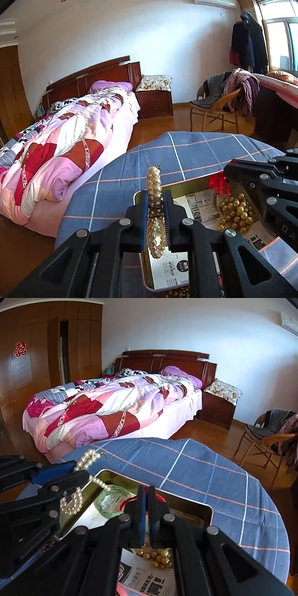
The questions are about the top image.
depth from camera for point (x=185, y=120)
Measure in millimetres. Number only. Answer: 1947
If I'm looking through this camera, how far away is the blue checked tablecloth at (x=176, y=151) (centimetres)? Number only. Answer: 33.9
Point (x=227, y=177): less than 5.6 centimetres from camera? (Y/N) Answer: N
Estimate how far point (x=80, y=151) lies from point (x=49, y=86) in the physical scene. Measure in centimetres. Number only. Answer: 259.2
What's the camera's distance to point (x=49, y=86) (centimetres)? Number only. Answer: 208.4
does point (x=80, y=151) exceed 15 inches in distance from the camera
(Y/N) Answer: Y
